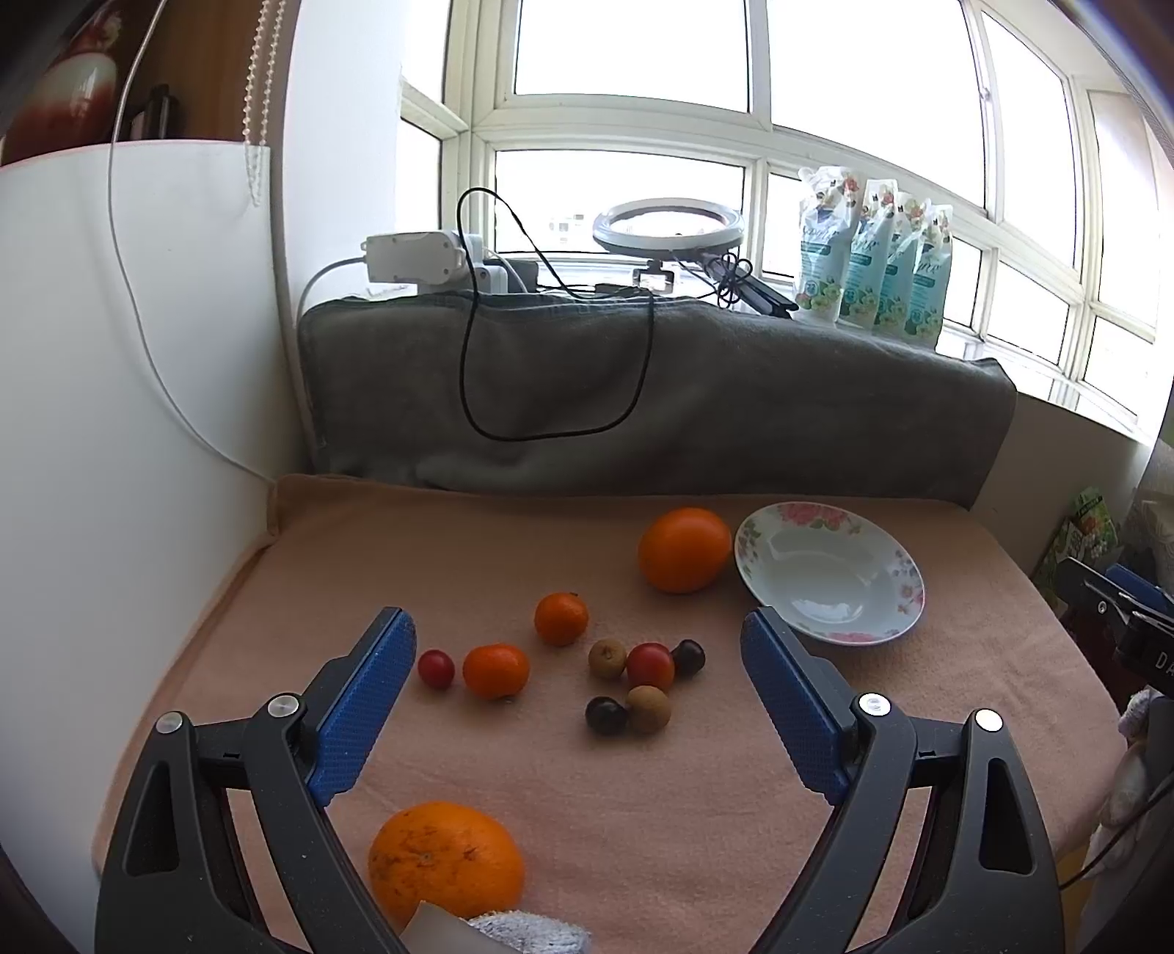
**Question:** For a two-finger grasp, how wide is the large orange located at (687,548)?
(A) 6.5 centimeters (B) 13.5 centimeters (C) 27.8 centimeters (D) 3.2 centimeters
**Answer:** (A) 6.5 centimeters

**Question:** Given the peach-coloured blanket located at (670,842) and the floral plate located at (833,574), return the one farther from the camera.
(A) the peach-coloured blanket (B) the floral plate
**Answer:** (B) the floral plate

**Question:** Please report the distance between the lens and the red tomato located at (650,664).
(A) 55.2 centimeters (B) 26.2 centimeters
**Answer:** (B) 26.2 centimeters

